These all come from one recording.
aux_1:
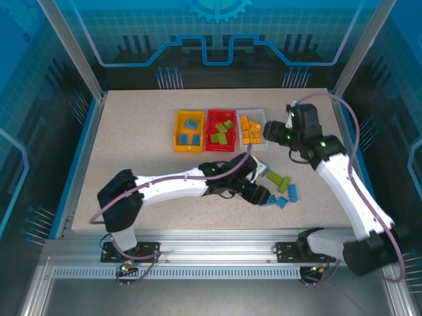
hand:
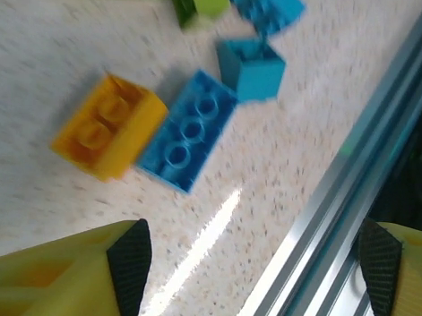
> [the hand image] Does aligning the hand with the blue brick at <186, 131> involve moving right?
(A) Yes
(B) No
(B)
